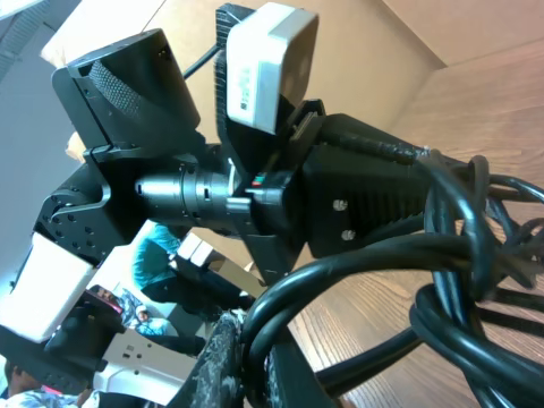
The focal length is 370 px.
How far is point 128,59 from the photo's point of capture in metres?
0.186

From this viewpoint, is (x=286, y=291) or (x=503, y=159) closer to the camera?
(x=286, y=291)

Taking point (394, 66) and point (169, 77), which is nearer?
point (169, 77)

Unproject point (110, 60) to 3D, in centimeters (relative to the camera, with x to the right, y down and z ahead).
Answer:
(-8.2, -7.3, 18.5)

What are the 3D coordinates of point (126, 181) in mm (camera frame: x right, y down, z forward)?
(-97, -15, 242)

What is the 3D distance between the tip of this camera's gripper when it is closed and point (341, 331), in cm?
63.2

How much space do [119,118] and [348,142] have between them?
12.7cm

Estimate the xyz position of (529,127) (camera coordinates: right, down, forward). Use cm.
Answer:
(41.1, -12.2, 59.0)

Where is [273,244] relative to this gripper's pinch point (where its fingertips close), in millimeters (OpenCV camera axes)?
(3, -15, 80)

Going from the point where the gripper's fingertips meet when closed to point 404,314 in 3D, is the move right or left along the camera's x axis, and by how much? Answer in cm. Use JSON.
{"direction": "right", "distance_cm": 20.8}

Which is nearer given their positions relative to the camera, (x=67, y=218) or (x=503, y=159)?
(x=67, y=218)

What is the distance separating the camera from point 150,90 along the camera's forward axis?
0.195m

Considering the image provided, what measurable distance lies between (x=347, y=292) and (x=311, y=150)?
0.603 metres

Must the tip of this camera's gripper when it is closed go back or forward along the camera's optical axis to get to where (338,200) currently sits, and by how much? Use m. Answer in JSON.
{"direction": "forward", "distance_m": 0.081}

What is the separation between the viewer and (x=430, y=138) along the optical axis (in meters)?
0.820

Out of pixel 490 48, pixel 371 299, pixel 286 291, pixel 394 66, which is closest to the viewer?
pixel 286 291

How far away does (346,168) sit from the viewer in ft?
0.553

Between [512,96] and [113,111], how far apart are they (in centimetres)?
71.7

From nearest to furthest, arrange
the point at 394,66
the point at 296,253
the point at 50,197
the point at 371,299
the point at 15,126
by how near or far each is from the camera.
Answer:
the point at 296,253, the point at 50,197, the point at 371,299, the point at 394,66, the point at 15,126

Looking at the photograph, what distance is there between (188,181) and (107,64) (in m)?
0.077

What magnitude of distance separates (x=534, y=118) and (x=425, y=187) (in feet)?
1.868

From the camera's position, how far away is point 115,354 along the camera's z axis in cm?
41.3

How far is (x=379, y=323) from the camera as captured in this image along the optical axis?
61.1 centimetres

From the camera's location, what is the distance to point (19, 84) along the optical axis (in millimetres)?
2966

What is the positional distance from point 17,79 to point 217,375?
146.46 inches

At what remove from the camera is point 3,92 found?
295.8 centimetres

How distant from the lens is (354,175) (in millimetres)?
167
